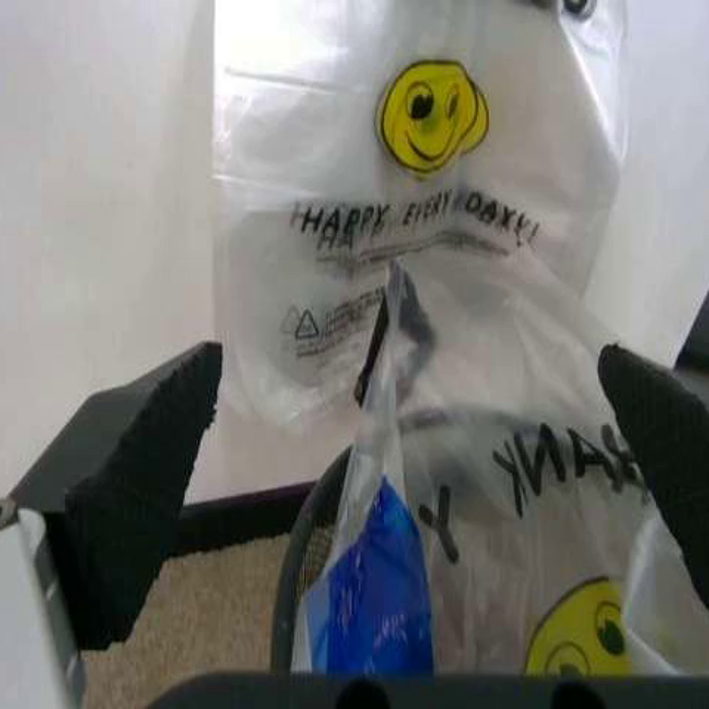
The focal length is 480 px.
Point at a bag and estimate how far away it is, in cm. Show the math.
Position in the image: (387, 129)
Opposite edges: (220, 212), (606, 212)
Span in the image = 606 - 220 = 386 px
Real span ≈ 28.1 cm
Depth = focal length * real span / span in the image = 480 * 28.1 / 386 = 34.9 cm
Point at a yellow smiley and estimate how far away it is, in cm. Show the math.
Position in the image: (433, 110)
Opposite edges: (386, 144), (474, 85)
Span in the image = sqrt((474 - 386)^2 + (144 - 85)^2) = 106 px
Real span ≈ 7.5 cm
Depth = focal length * real span / span in the image = 480 * 7.5 / 106 = 34.0 cm
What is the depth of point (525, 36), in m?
0.331
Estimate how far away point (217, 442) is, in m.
0.473
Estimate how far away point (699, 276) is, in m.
0.579
